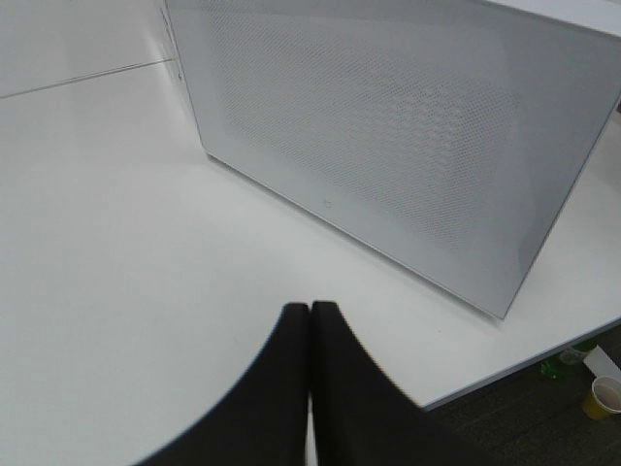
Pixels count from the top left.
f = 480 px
the paper cup seen at (606,394) → the spot at (575,375) length: 72 millimeters
depth to the paper cup seen at (606,394): 1094 millimeters
the spot at (612,385) camera distance: 1100 millimeters
lens-to-spot at (222,261) distance: 447 millimeters
the spot at (575,375) depth: 1141 millimeters
the spot at (612,385) → the spot at (477,105) length: 1116 millimeters
the spot at (477,105) distance from viewpoint: 275 millimeters
lens-to-spot at (528,418) distance: 1076 millimeters
